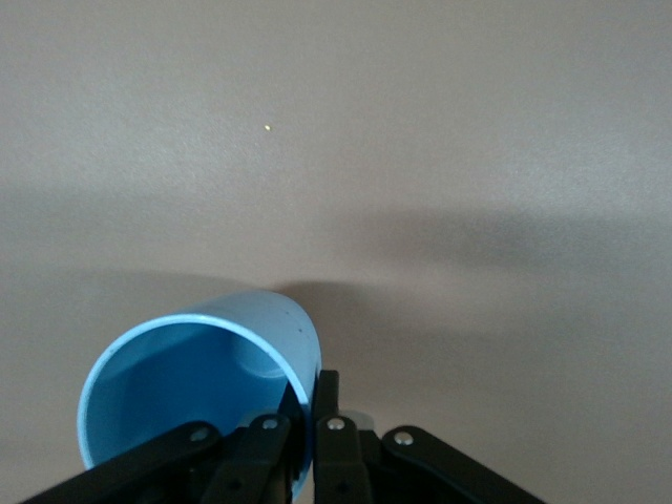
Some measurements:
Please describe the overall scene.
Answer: A light-blue cup is held between the black fingers of a gripper at the bottom of the view. Behind it is a plain, greyish surface with soft shadows and a tiny pale speck.
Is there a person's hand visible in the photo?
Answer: No, there is not.
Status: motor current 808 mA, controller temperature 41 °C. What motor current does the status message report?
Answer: 808 mA
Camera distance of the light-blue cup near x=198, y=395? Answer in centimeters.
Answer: Looks like 19.1 centimetres.
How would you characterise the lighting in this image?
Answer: The lighting is dim and diffuse, with soft shadows and faint reflections on the surface.
